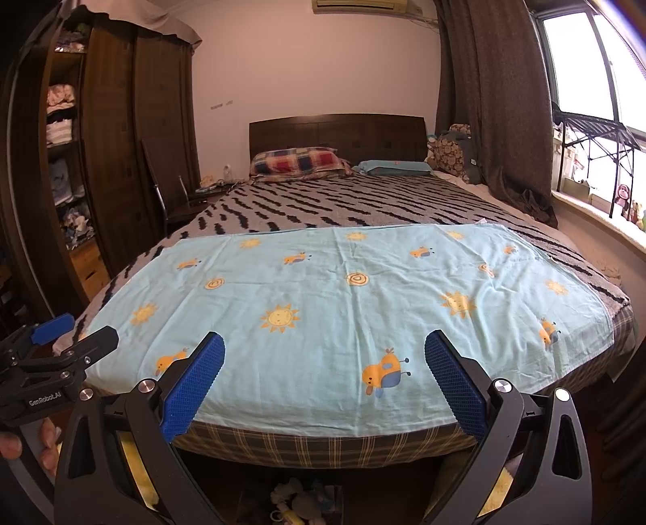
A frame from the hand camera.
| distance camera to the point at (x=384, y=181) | 1.41 m |
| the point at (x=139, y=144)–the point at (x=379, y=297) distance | 1.71 m |
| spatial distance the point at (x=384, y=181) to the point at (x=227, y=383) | 1.40 m |
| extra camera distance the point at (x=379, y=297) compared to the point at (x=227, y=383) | 0.13 m |
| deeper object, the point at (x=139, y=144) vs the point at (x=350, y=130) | the point at (x=350, y=130) |
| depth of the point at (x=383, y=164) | 1.60 m |
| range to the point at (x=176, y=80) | 1.38 m |
